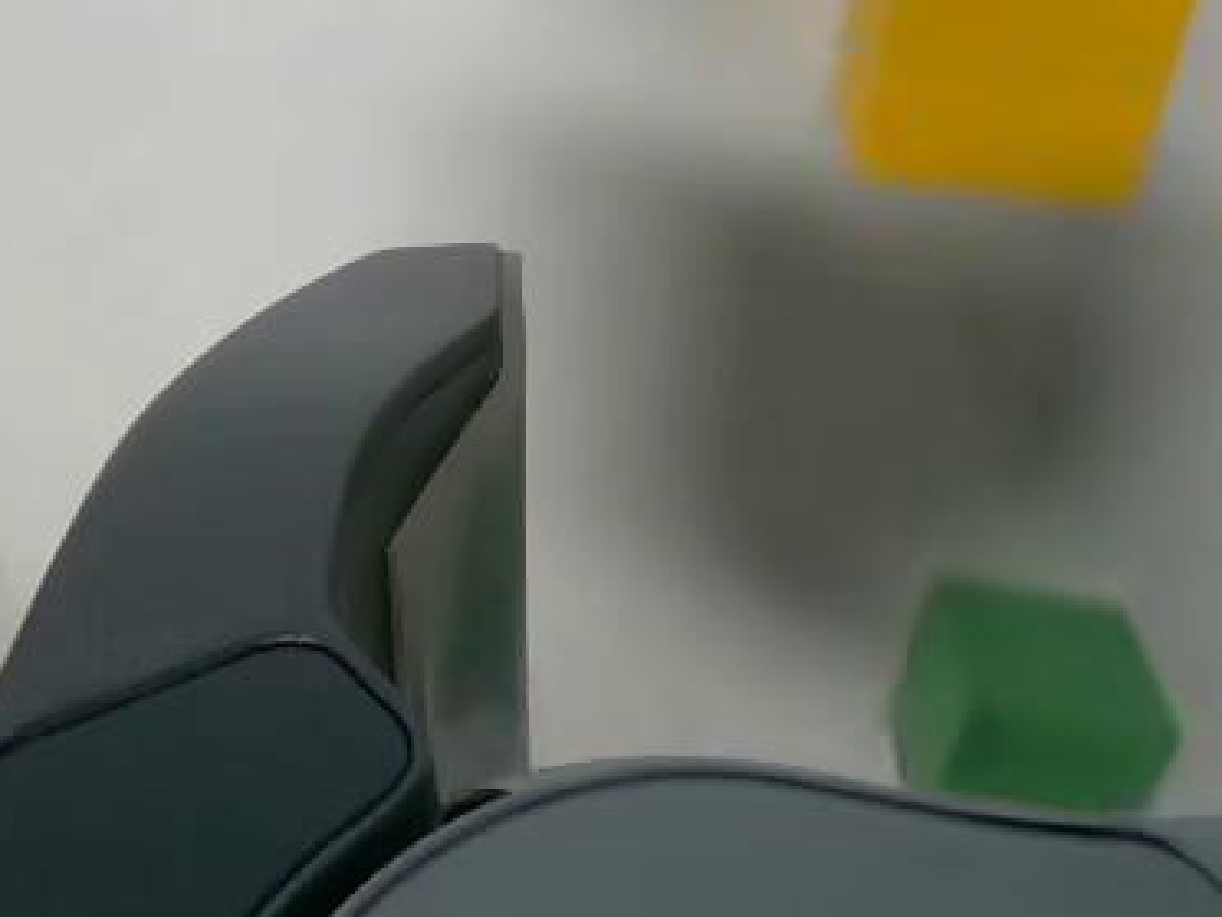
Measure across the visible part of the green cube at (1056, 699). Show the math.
Physical size ≈ 5.3 cm
Edge pixels: (906, 678), (1175, 717)
Size in the image = √((1175 − 906)² + (717 − 678)²) = 272 px
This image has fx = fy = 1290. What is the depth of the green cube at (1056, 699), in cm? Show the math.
Depth = focal length × physical size ÷ size in the image = 1290 × 5.3 ÷ 272 = 25.1 cm
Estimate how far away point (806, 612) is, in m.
0.283
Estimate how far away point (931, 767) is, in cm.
27.2
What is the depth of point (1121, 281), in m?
0.233
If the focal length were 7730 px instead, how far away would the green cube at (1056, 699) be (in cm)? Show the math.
Depth = focal length × physical size ÷ size in the image = 7730 × 5.3 ÷ 272 = 150.6 cm
